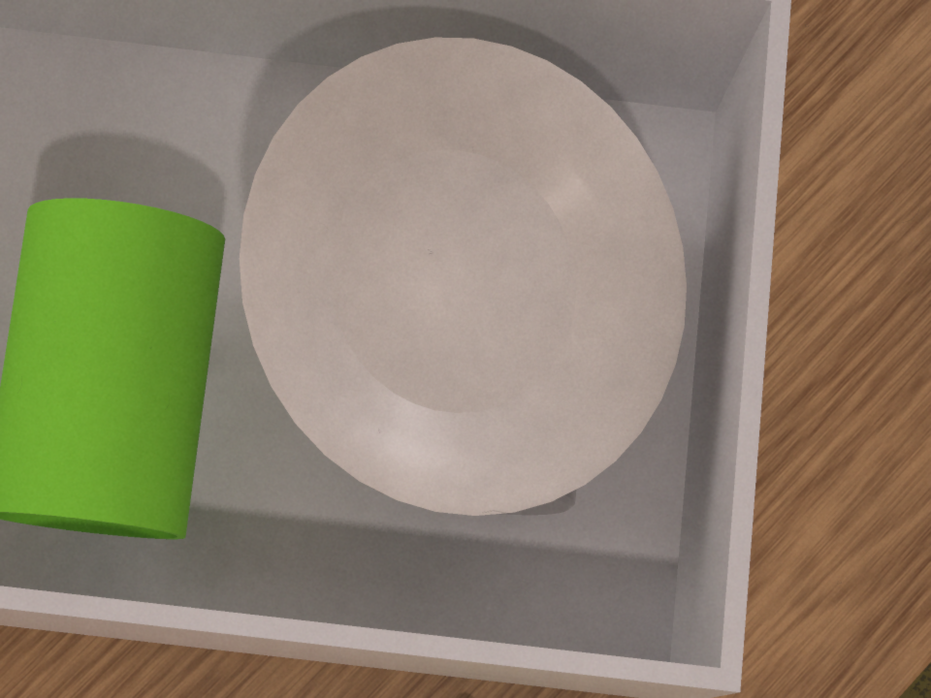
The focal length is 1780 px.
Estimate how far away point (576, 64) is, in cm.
74.0
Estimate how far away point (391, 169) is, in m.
0.642
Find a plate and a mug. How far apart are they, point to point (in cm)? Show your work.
Plate: at (463, 276), depth ~ 64.8 cm
Mug: at (107, 367), depth ~ 62.7 cm
Offset in the image plane ~ 12.9 cm
Depth offset = 64.8 - 62.7 = 2.1 cm
Straight-line distance = sqrt(offset in the image plane**2 + depth offset**2) = sqrt(12.9**2 + 2.1**2) = 13.1 cm
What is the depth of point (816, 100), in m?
0.781
